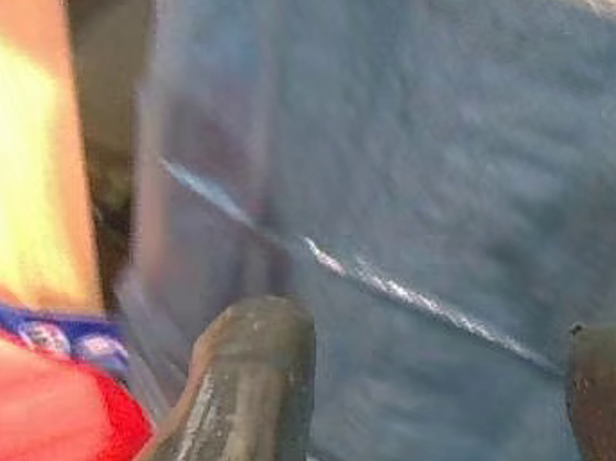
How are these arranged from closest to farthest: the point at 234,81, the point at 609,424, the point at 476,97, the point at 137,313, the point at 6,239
the point at 609,424
the point at 476,97
the point at 234,81
the point at 137,313
the point at 6,239

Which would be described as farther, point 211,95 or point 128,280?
point 128,280

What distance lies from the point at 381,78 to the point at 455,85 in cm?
3.9

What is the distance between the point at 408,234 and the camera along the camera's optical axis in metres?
0.411

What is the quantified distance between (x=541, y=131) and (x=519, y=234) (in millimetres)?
61

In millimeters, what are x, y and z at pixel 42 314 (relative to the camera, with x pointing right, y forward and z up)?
(-279, 777, -90)

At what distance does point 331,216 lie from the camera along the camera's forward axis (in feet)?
1.400

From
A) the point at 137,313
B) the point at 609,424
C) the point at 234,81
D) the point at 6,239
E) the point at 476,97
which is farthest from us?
the point at 6,239

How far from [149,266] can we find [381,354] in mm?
206

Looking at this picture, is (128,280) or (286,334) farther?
(128,280)

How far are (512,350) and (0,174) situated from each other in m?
0.553

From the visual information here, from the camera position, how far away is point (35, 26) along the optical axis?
2.006ft

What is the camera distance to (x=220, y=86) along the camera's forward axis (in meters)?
0.425

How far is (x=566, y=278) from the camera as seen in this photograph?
1.269 feet

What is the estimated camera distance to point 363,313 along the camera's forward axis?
452 millimetres

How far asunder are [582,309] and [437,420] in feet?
0.441

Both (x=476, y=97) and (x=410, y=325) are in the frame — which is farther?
(x=410, y=325)

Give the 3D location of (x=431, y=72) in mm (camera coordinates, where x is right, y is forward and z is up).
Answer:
(63, 358, 80)

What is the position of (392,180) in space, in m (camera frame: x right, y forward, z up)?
(0.048, 0.398, 0.028)

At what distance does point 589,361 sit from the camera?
0.290ft

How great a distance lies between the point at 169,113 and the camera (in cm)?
46.8

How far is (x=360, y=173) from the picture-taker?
404 mm

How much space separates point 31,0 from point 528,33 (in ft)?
1.405
